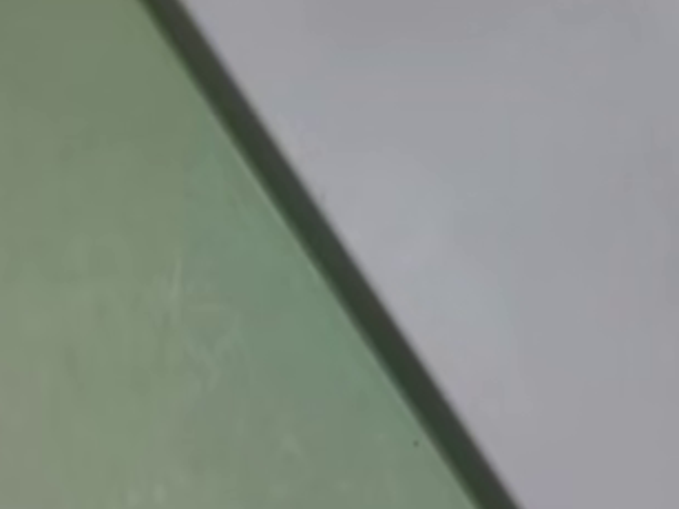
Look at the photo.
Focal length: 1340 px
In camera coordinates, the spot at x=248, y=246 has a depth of four hundred fourteen millimetres.
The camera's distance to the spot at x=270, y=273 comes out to four hundred twelve millimetres.
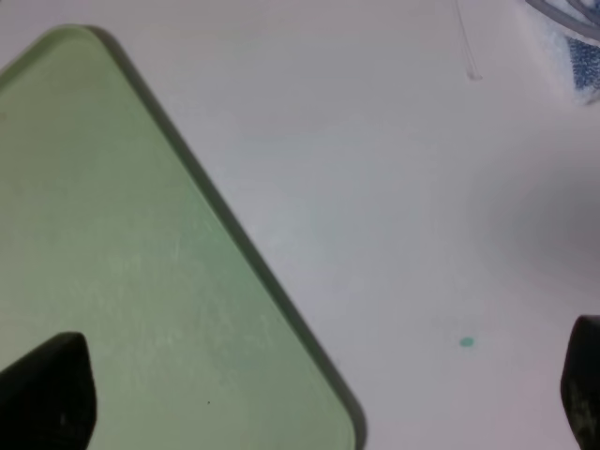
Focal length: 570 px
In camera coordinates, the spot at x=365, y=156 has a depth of three hundred eighty-four millimetres.
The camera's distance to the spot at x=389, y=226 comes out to three hundred eighty-one millimetres.
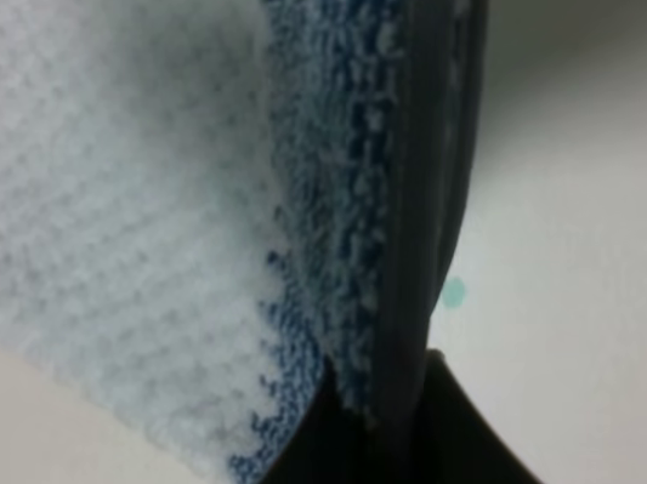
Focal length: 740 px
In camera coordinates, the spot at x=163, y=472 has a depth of two hundred thirty-eight millimetres.
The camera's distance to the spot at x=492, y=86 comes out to one hundred seventy-six millimetres.
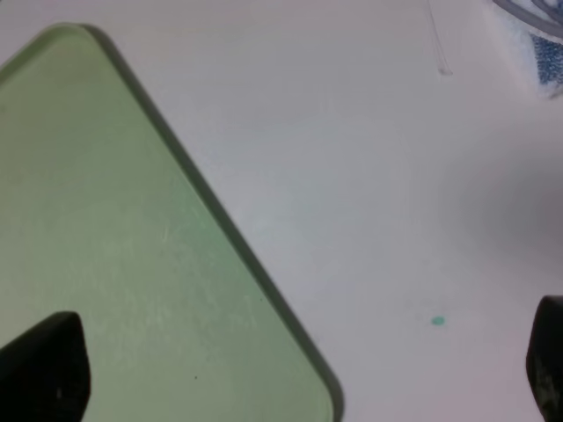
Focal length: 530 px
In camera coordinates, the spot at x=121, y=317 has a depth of four hundred twenty-three millimetres.
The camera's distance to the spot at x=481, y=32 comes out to three hundred sixty-one millimetres.
